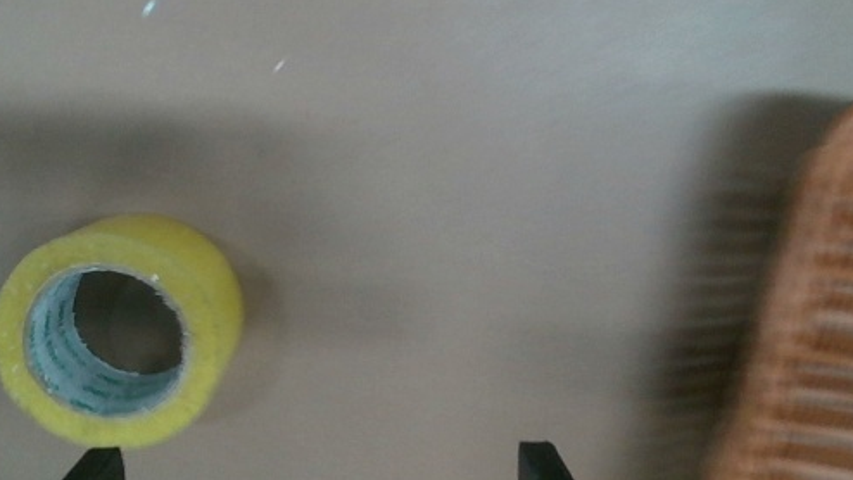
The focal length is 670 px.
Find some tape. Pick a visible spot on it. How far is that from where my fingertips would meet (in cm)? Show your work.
Where the fingertips would meet: pixel (322, 456), depth ≈ 16.4 cm
Tape: pixel (99, 401), depth ≈ 32.5 cm
Forward = object depth − fingertip depth = 32.5 − 16.4 = 16.1 cm
Right of the fingertips ≈ -12.0 cm
Down from the fingertips ≈ 3.2 cm
Distance = √(forward² + right² + down²) = √(16.1² + (-12.0)² + 3.2²) = 20.3 cm
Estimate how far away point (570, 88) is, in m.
0.321
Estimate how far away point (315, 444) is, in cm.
36.2
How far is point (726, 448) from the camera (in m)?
0.302
